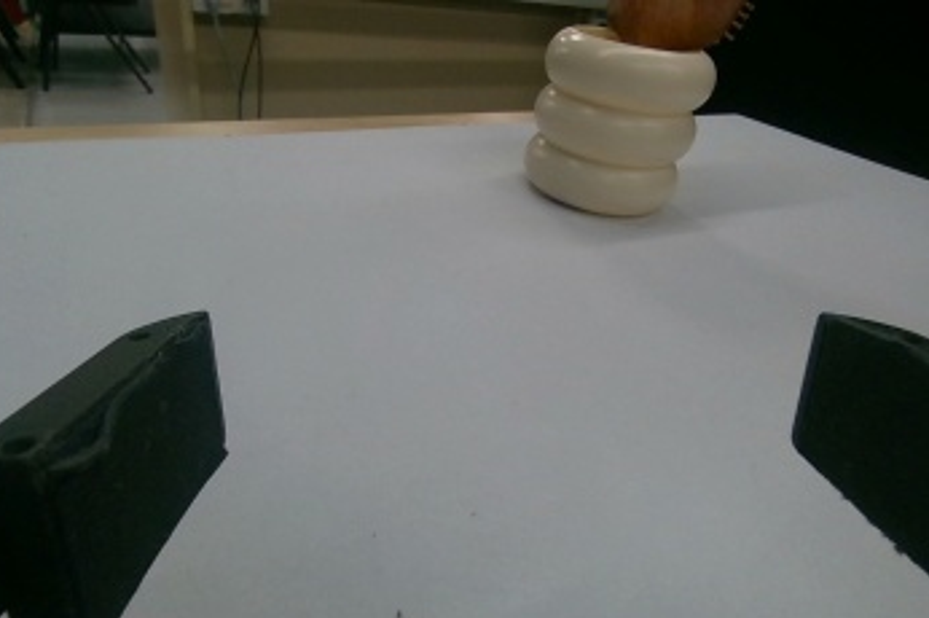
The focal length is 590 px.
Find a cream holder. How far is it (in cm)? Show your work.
Position in the image: (624, 92)
Edges: (595, 210), (636, 46)
Apparent size = √((636 − 595)² + (210 − 46)²) = 169 px
Physical size ≈ 9.5 cm
Depth = focal length × physical size ÷ apparent size = 590 × 9.5 ÷ 169 = 33.2 cm
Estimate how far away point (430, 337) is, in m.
0.244
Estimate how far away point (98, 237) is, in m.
0.275
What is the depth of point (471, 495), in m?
0.178
